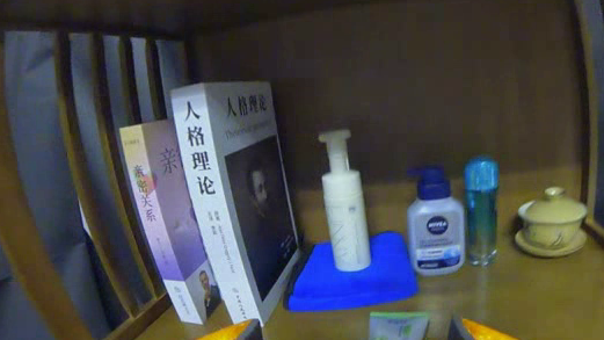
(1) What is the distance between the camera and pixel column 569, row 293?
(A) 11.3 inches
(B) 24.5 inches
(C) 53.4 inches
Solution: (A) 11.3 inches
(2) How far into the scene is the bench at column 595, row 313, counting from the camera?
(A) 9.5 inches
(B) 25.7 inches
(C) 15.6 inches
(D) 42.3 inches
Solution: (A) 9.5 inches
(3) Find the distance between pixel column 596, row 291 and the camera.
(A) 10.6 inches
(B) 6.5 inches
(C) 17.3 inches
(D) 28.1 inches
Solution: (A) 10.6 inches
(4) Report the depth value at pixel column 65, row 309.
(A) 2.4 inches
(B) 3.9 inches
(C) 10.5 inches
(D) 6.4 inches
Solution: (C) 10.5 inches
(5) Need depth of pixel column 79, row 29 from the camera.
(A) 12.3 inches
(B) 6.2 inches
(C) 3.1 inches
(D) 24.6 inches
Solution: (A) 12.3 inches
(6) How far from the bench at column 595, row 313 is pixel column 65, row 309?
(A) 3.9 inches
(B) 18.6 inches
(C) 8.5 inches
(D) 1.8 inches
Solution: (B) 18.6 inches
